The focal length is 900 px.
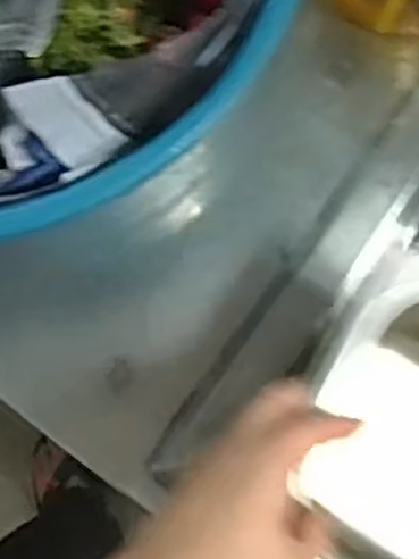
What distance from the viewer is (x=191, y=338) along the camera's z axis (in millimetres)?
537

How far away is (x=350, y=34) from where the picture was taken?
1.816ft

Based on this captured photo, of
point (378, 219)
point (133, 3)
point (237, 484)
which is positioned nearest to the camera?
point (237, 484)

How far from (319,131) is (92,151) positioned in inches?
7.18

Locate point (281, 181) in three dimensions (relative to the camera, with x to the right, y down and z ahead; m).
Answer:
(0.044, -0.061, 0.548)

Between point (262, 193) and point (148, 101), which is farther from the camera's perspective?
point (262, 193)

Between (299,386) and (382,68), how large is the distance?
0.234m

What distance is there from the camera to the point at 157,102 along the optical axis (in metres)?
0.413

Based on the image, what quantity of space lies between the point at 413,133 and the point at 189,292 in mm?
171

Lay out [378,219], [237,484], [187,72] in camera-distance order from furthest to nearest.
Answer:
[378,219] > [187,72] > [237,484]

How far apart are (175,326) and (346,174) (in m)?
0.138

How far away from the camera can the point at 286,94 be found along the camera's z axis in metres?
0.557

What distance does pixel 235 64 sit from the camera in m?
0.423

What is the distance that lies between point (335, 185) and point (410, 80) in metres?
0.090

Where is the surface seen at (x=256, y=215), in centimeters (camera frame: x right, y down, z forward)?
(2.8, -4.0, 54.5)

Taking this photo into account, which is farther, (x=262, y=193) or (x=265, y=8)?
(x=262, y=193)

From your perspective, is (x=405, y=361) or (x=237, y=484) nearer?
(x=237, y=484)

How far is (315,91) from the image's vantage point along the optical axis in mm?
553

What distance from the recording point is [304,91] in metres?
0.555

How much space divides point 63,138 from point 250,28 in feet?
0.348

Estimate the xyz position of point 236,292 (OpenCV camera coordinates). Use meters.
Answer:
(0.016, 0.007, 0.539)

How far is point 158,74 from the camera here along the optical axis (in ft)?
1.324

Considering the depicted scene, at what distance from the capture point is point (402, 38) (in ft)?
1.836
